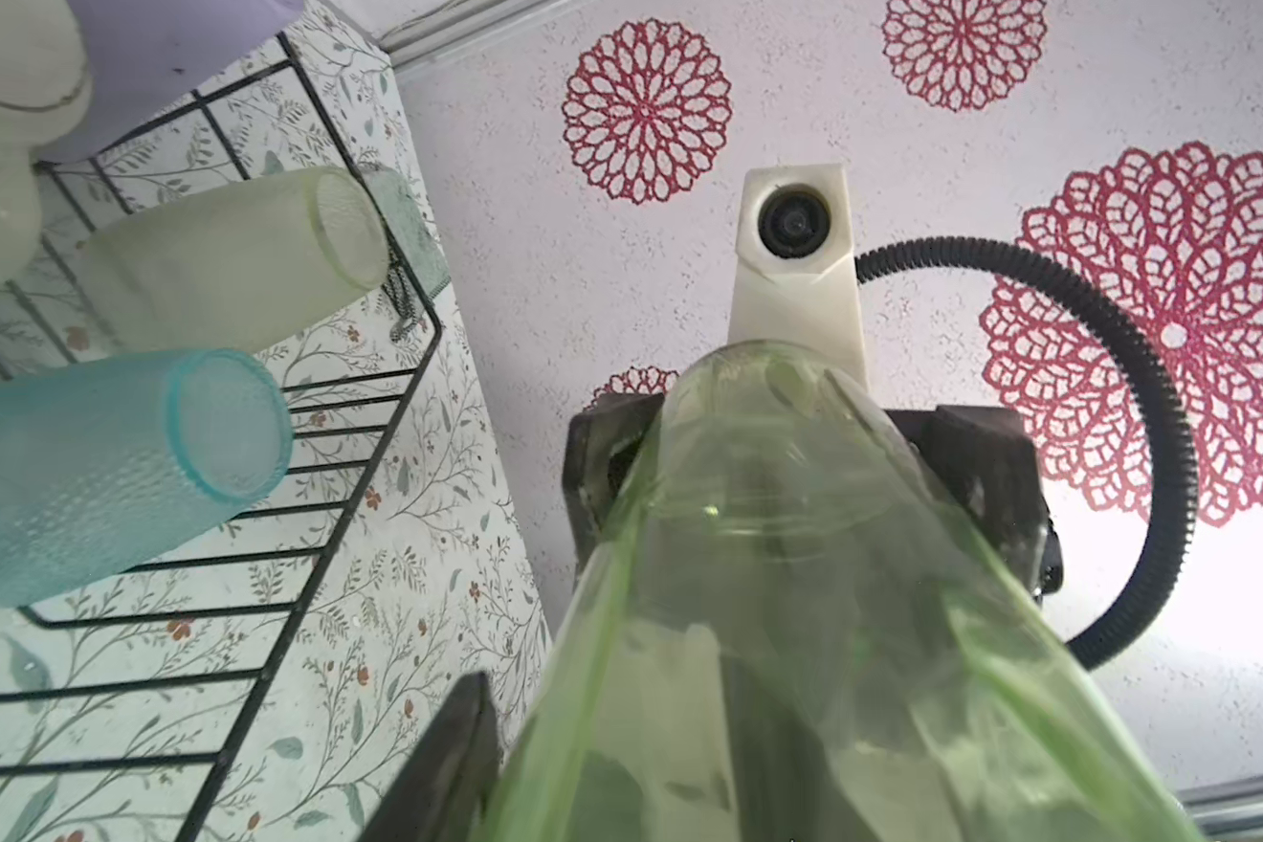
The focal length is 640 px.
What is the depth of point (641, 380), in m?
0.79
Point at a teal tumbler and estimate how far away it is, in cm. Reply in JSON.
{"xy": [74, 469], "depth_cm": 20.1}
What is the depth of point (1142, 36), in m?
0.68
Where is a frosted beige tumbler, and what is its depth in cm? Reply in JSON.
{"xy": [233, 265], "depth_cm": 28.2}
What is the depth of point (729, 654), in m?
0.07
